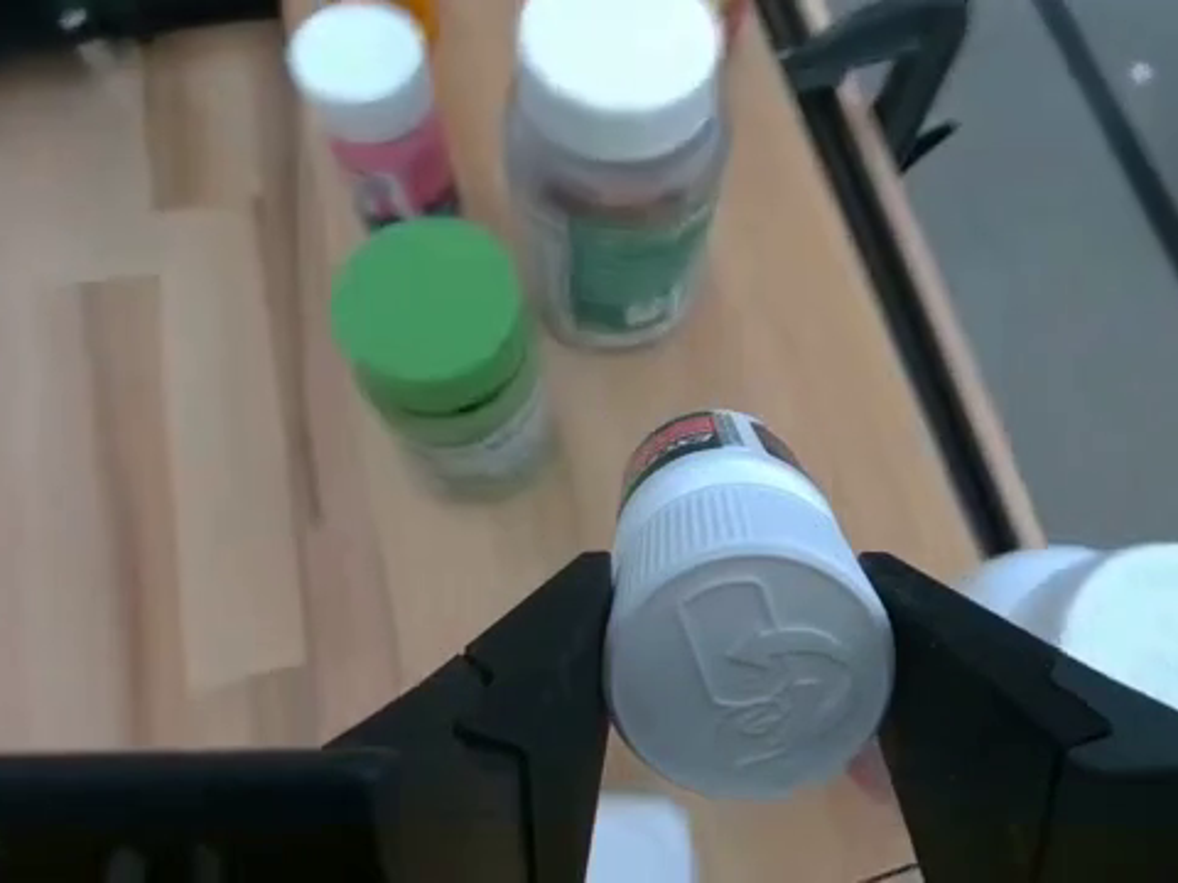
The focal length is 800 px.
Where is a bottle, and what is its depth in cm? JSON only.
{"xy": [617, 136], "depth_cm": 19.0}
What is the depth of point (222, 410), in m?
0.32
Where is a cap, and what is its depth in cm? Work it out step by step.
Location: (617, 60)
Endpoints: (519, 80), (715, 80)
Span in pixels = 715 - 519 = 196 px
Physical span ≈ 4.7 cm
Depth = focal length · physical span / span in pixels = 800 · 4.7 / 196 = 19.2 cm
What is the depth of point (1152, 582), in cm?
14.3
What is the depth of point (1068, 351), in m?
1.33
